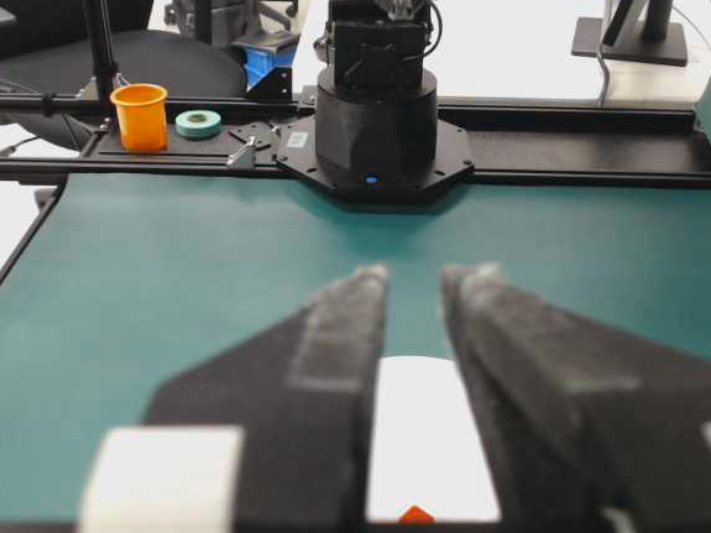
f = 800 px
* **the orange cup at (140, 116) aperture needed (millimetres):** 47
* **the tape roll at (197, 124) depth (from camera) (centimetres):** 83.6
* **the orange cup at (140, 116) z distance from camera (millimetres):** 784
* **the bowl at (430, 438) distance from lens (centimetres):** 49.3
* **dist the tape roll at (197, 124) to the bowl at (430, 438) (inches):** 18.6
